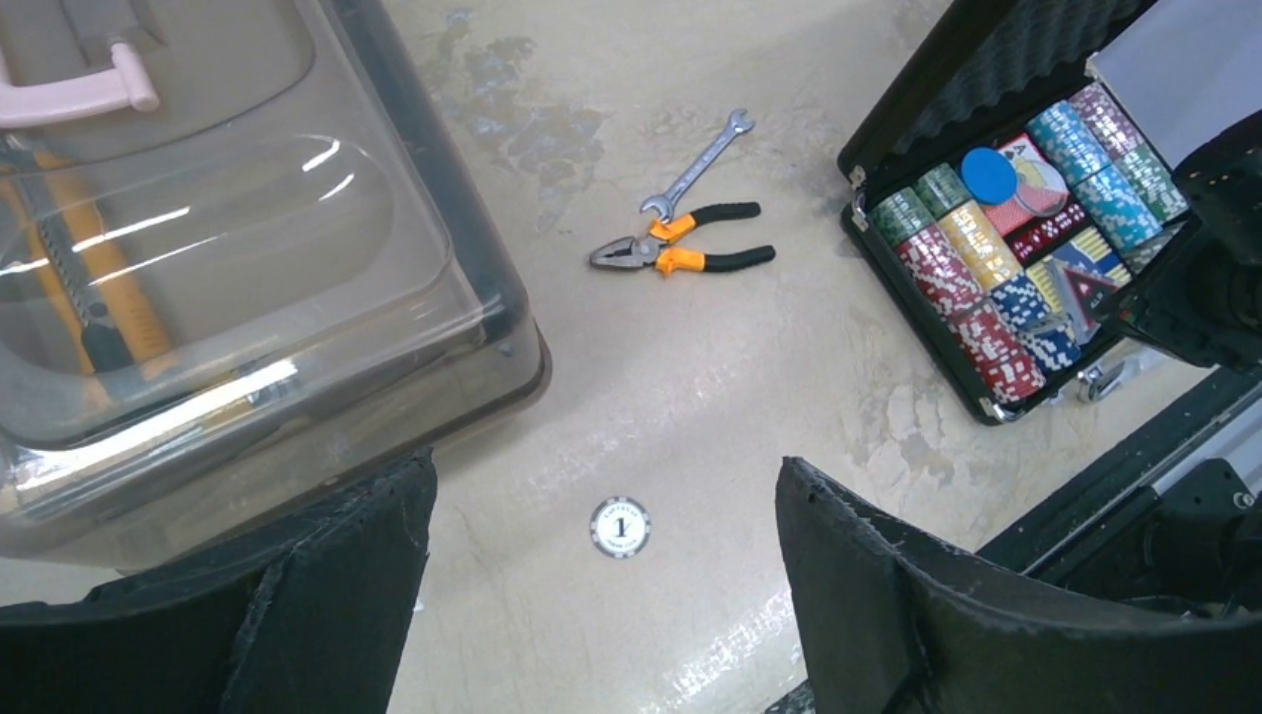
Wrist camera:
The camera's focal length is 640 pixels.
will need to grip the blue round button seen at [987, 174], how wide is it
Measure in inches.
1.9 in
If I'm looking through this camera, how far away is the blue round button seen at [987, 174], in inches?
20.2 in
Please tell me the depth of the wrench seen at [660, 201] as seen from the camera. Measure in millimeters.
495 mm
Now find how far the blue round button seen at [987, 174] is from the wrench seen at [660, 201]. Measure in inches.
10.5 in
